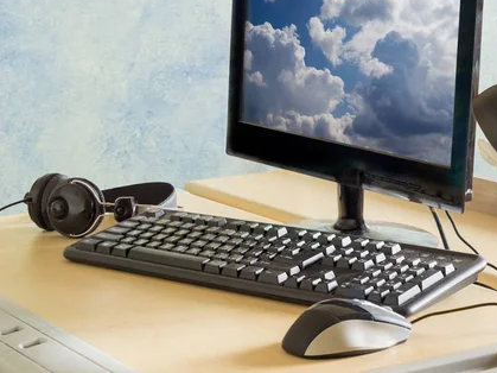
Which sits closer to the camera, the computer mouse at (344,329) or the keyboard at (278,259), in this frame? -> The computer mouse
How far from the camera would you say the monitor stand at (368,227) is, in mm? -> 1813 millimeters
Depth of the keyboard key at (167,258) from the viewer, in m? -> 1.592 meters
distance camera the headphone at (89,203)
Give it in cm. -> 174.9 centimeters
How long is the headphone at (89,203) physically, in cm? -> 18.0 centimeters
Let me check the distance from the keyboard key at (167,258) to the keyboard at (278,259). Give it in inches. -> 4.8 inches
